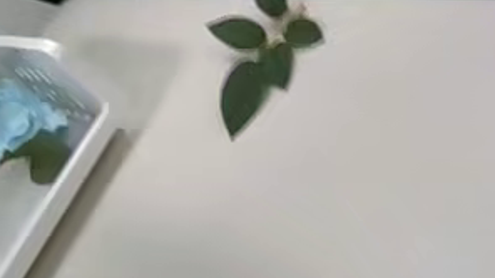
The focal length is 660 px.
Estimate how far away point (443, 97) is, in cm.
44.8
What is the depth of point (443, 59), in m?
0.467
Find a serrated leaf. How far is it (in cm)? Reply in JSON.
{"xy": [243, 96], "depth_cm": 58.0}
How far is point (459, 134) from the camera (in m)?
0.423
